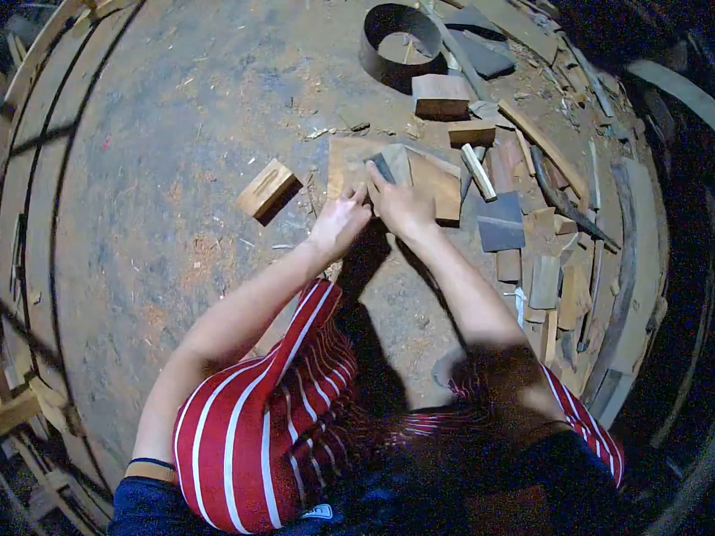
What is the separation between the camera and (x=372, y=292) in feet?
1.79

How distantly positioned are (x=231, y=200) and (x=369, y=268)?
0.32m

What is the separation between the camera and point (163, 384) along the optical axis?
0.20 meters

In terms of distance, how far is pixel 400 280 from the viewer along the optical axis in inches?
21.65

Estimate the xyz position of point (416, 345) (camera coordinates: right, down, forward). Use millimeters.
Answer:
(125, 164, 557)

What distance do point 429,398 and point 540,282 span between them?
14.88 inches

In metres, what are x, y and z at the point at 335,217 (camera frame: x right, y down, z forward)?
(-0.030, -0.069, 0.372)

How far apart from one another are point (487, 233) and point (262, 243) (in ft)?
1.53

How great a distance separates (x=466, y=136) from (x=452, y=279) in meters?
0.36

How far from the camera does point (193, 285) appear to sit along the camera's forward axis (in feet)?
1.72

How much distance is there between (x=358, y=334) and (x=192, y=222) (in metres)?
0.42

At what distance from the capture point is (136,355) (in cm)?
52.5

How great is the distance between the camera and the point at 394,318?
54.9 centimetres

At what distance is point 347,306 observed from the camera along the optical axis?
0.53 m

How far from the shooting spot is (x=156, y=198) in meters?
0.50

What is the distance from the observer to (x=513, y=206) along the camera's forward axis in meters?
0.50

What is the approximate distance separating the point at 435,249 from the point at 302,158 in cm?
33.5

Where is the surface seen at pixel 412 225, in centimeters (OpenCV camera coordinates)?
(7.4, -5.7, 36.0)
